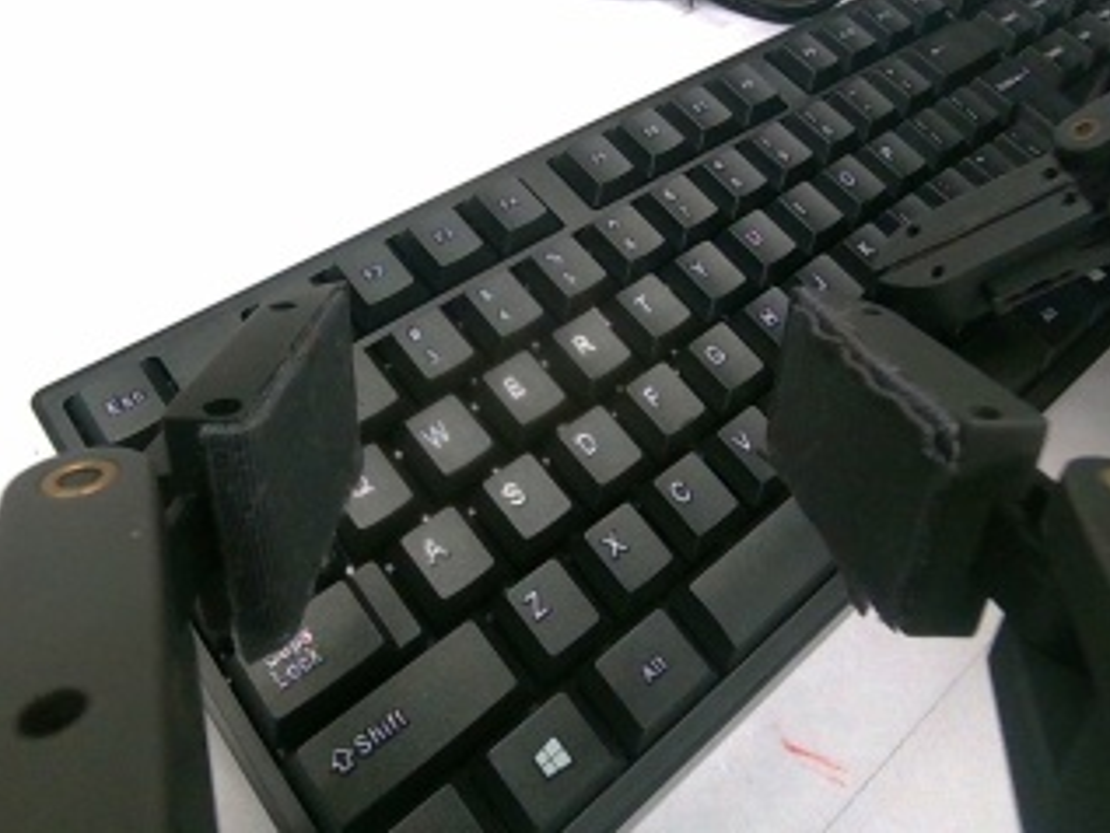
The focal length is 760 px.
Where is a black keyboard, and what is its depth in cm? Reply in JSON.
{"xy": [583, 589], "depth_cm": 14.1}
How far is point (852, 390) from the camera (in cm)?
9.0
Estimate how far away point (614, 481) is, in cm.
15.0
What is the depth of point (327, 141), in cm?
21.1
